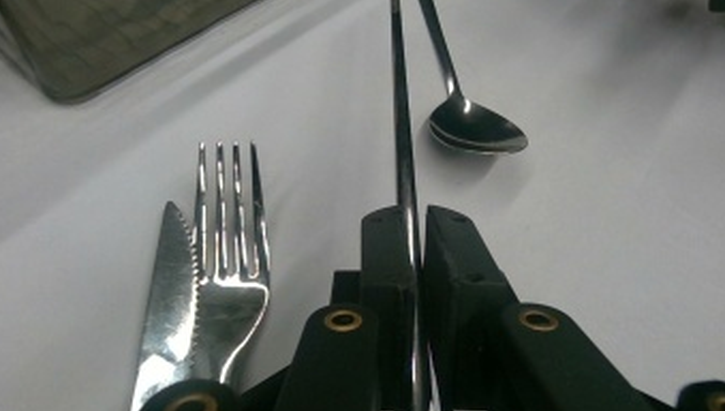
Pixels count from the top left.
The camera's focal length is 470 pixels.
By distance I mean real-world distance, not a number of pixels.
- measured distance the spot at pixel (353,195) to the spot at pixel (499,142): 0.06 m.
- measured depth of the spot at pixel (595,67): 0.24 m.
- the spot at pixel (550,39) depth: 0.25 m.
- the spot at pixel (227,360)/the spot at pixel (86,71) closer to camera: The spot at pixel (227,360).
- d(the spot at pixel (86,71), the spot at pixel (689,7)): 0.33 m.
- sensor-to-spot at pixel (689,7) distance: 0.29 m.
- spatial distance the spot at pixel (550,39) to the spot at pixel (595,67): 0.03 m.
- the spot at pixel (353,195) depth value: 0.17 m.
